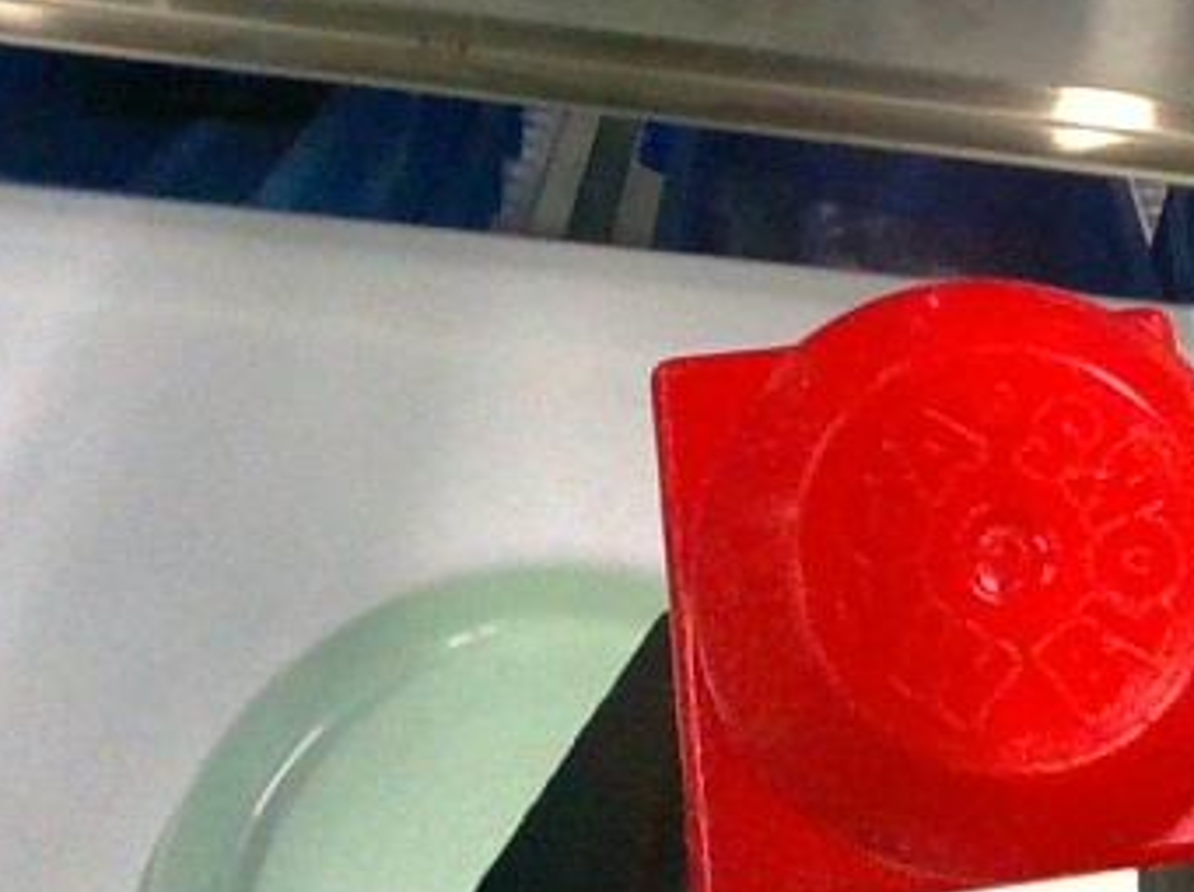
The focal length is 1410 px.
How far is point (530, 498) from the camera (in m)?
0.455
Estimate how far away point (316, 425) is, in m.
0.467
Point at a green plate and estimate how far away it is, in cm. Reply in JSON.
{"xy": [355, 802], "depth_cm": 37.5}
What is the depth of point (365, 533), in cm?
43.9
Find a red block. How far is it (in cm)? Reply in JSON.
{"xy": [975, 557], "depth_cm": 6.7}
